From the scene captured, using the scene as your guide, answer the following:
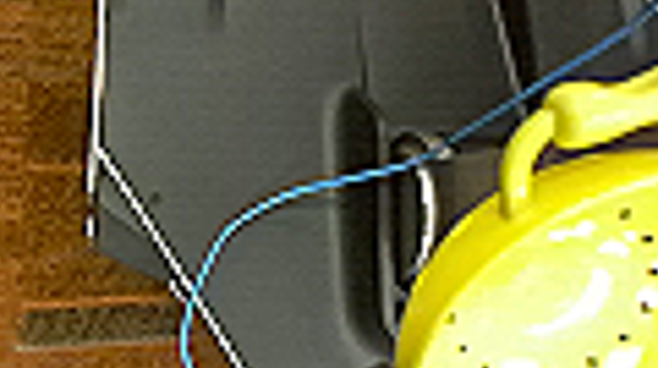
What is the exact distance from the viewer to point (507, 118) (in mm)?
525

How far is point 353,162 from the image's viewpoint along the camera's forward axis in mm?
421

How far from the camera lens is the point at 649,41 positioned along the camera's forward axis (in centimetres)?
57.7

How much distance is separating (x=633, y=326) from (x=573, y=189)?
0.166 ft

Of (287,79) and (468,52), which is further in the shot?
(468,52)

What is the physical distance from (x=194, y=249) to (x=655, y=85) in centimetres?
31.7

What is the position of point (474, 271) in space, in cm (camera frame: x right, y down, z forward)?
(4.0, 2.4, 14.1)

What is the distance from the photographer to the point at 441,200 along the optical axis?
339mm

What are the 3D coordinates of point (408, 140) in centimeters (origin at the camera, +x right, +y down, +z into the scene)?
(6.0, -3.3, 37.9)

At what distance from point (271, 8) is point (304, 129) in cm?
11.8

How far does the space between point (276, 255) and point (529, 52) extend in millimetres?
351

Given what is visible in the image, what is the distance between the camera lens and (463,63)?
0.539m

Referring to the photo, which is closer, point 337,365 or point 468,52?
point 337,365

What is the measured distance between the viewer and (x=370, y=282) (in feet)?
1.291

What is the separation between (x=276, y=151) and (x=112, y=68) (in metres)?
0.149

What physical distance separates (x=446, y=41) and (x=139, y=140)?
1.110 feet

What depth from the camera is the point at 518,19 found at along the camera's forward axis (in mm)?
546

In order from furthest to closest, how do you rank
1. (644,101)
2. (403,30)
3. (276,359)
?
(403,30), (276,359), (644,101)

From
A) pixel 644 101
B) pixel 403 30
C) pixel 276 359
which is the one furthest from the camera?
pixel 403 30

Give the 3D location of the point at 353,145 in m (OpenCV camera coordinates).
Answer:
(0.021, -0.033, 0.424)

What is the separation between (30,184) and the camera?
561mm

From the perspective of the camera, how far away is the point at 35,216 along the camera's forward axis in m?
0.561

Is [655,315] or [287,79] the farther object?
[287,79]
